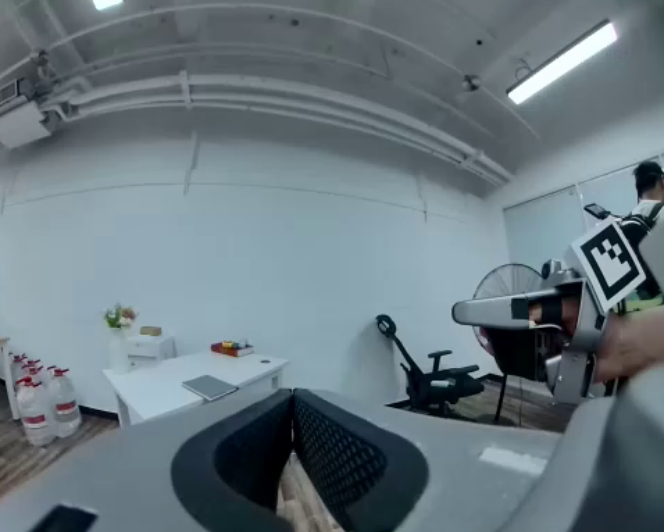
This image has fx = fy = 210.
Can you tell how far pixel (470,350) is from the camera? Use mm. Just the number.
2528
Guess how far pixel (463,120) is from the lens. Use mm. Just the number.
2422
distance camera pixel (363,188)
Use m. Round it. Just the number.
2.23
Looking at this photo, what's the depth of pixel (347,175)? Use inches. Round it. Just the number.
86
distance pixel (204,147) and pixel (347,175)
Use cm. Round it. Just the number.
148
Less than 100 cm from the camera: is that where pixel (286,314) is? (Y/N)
N.
